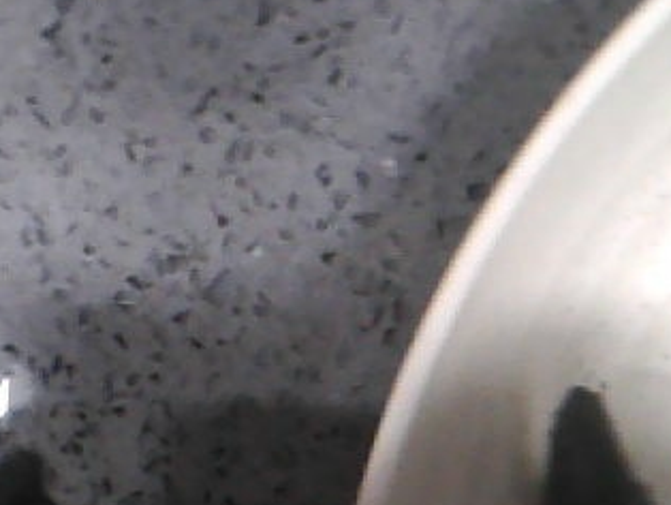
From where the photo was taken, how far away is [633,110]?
113 mm

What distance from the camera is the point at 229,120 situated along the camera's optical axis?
13.4 cm

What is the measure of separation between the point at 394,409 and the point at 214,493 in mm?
34

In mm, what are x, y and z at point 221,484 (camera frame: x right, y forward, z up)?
(-15, 134, -30)

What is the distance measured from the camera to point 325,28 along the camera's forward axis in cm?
13.4

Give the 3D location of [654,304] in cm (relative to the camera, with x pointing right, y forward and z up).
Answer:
(4.0, 13.0, -0.7)

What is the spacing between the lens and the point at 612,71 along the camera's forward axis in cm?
10.5

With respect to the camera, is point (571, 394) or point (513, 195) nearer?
point (513, 195)

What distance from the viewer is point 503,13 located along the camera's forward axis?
0.136m

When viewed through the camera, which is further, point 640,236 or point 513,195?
point 640,236

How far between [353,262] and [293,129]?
0.019m

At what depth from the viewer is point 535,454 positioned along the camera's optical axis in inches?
5.16

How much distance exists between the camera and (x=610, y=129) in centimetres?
11.2

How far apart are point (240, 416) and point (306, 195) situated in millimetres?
30

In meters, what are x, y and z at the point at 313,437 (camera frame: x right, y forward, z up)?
(-0.003, 0.135, -0.024)

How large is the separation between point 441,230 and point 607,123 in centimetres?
3.1

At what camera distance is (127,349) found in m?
0.133

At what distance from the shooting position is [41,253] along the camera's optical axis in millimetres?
132

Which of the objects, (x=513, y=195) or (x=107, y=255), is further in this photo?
(x=107, y=255)

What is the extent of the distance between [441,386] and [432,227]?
2.9 centimetres
